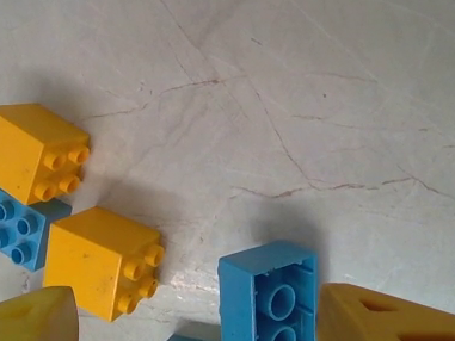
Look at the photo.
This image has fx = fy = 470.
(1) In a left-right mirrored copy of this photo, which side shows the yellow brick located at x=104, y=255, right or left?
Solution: right
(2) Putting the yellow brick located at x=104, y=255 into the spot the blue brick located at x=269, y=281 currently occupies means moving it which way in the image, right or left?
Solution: right
